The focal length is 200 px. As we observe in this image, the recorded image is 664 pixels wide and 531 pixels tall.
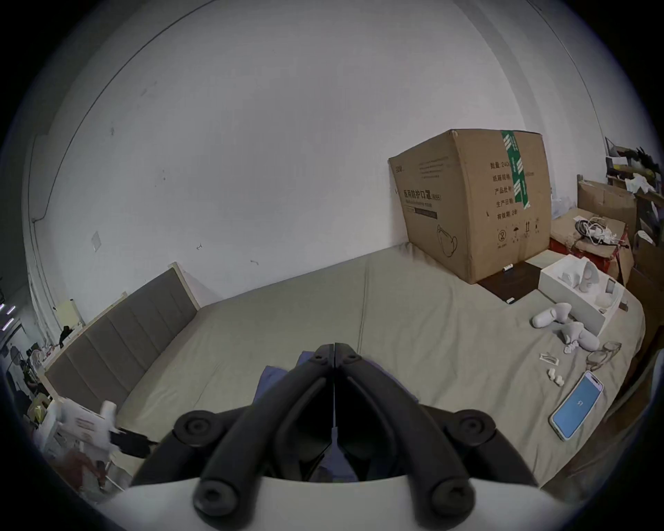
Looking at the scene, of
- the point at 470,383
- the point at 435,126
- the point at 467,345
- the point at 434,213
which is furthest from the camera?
the point at 435,126

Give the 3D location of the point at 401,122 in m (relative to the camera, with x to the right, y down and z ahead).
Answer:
(0.399, -0.822, 0.891)

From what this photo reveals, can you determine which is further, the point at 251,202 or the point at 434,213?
the point at 251,202

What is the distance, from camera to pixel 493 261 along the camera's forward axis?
53.8 centimetres

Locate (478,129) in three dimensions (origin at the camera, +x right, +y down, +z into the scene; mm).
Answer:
(443, -413, 388)

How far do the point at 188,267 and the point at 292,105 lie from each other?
1.239 metres

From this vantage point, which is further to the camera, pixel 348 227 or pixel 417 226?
pixel 348 227

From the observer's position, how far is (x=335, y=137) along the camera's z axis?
36.34 inches

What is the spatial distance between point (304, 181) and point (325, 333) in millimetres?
800

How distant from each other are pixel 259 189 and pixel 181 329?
3.291 ft

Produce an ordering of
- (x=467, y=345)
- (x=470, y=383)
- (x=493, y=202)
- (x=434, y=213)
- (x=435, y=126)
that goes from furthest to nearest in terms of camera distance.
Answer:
(x=435, y=126) > (x=434, y=213) > (x=493, y=202) > (x=467, y=345) > (x=470, y=383)

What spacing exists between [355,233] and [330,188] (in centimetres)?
29.4

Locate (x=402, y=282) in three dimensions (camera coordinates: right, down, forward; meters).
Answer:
(0.273, 0.066, 0.725)

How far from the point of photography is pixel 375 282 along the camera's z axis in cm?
79.9

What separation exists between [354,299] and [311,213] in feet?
1.886

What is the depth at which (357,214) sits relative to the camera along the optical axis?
1080mm

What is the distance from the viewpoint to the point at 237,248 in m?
1.116

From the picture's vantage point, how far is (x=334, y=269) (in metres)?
1.088

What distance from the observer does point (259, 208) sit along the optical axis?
1.042 m

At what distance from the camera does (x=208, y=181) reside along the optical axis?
3.148 feet

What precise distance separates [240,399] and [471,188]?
2.886ft

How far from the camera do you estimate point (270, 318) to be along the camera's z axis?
780mm
